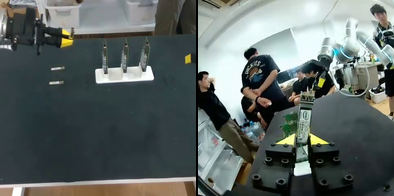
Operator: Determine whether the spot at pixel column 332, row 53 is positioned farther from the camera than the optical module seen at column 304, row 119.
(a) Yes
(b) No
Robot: a
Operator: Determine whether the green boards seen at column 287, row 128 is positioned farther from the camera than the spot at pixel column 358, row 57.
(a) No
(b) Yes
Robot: a
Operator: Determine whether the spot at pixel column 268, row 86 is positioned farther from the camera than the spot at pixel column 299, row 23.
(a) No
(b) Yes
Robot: a
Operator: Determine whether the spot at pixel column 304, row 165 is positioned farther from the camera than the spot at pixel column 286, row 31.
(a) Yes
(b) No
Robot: b
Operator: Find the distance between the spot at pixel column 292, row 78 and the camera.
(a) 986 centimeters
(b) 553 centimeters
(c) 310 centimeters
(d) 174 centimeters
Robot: c
